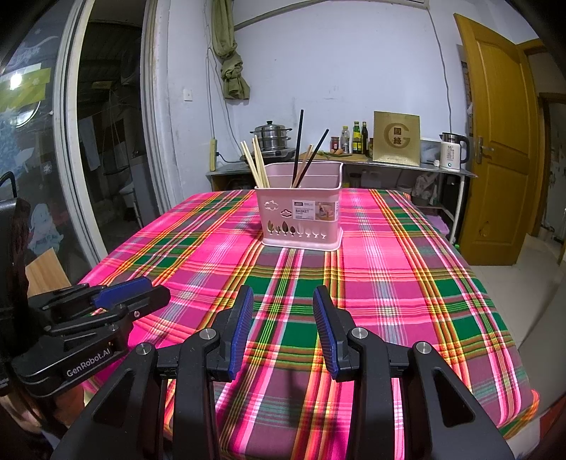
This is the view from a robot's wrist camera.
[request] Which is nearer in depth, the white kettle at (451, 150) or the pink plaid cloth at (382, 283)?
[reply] pink plaid cloth
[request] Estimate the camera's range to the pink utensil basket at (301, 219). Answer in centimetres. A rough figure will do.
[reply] 37
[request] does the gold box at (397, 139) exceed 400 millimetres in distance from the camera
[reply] yep
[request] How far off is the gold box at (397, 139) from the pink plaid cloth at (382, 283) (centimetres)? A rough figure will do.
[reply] 111
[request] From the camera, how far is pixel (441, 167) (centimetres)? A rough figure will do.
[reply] 104
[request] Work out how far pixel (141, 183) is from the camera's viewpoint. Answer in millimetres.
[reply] 1658
